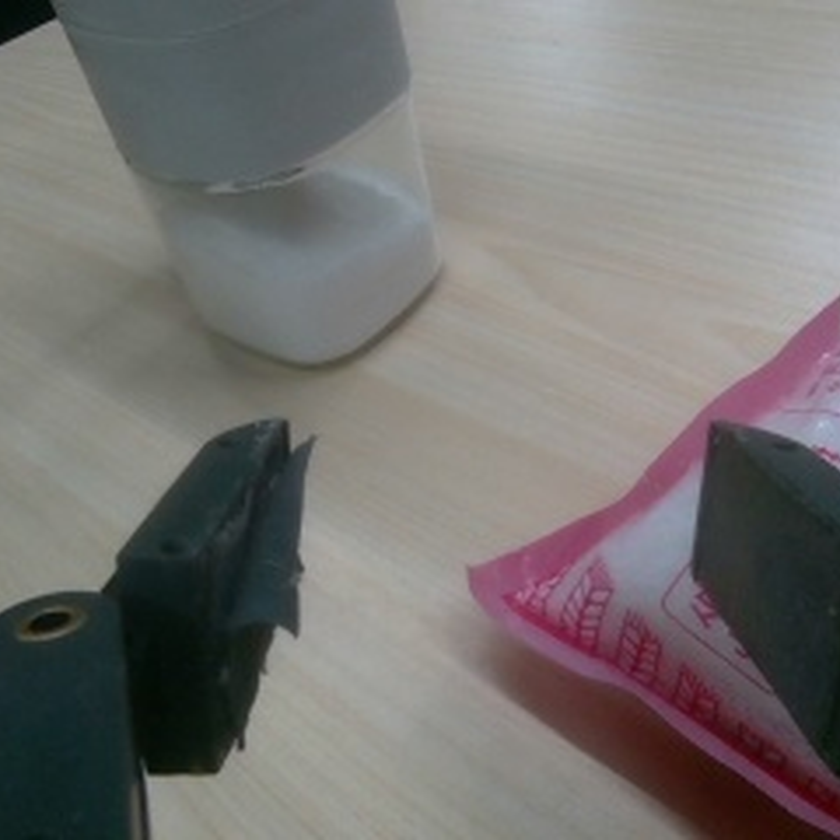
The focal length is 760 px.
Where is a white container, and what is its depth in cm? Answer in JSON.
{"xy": [250, 89], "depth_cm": 17.3}
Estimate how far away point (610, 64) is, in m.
0.344
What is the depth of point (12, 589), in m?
0.201
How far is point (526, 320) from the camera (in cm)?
23.8
